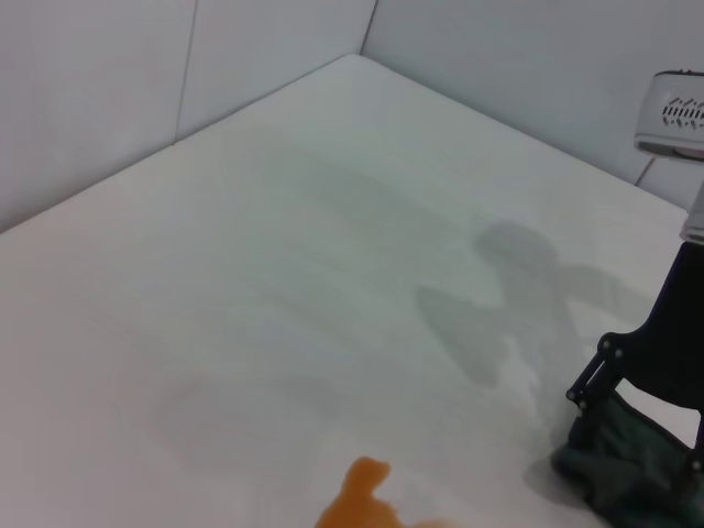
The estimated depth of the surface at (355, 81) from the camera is 0.824 m.
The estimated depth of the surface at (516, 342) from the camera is 0.530 m.
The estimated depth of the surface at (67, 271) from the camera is 0.447 m.
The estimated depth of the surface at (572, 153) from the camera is 0.850 m.
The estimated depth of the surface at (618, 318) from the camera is 0.600 m.
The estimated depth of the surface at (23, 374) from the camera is 0.379 m.
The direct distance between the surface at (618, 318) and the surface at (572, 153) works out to 0.317 m.
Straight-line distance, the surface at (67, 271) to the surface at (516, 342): 0.334 m.
